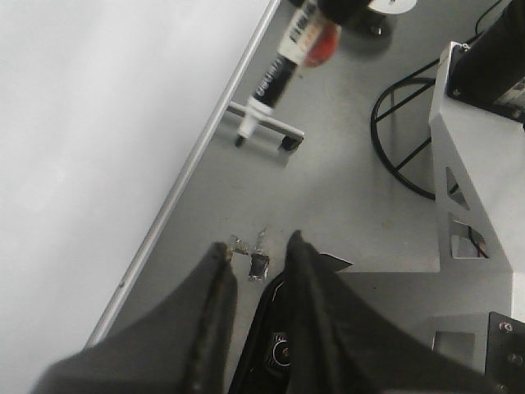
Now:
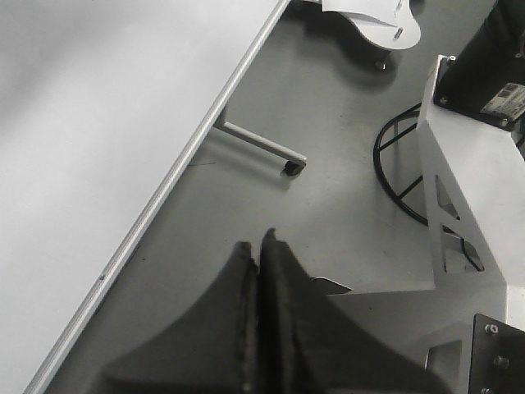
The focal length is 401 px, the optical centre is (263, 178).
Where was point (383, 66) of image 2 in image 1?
[379, 31]
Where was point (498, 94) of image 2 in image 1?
[513, 87]
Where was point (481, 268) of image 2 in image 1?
[488, 255]
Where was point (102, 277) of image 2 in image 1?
[122, 284]
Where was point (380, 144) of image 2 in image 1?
[377, 115]
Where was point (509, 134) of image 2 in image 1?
[521, 125]
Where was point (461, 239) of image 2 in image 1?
[468, 226]
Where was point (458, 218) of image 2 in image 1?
[468, 209]
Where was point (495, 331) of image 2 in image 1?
[509, 329]
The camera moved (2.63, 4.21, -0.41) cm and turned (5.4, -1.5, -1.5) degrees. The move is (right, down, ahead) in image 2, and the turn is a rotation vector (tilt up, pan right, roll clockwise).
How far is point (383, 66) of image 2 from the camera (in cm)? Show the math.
Match in image 1: (379, 31)
Lens distortion: small
With the camera's turn undone = (379, 31) rotated by (-5.4, 1.5, 1.5) degrees = (390, 75)
Disparity in y = 75 - 66 = 9 px, too small to triangulate
Depth ~ 160.5 cm
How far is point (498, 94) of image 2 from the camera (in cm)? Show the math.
Match in image 1: (513, 87)
Lens distortion: small
With the camera's turn undone = (513, 87) rotated by (-5.4, 1.5, 1.5) degrees = (525, 132)
Disparity in y = 132 - 94 = 38 px
Pixels from centre = 132 - 178 = -46 px
Depth = (focal length * move down - pixels from centre * move ahead) / disparity = (401 * 4.21 - (-46) * (-0.41)) / 38 = (1688.21 - 18.86) / 38 = 1669.35 / 38 = 43.9 cm
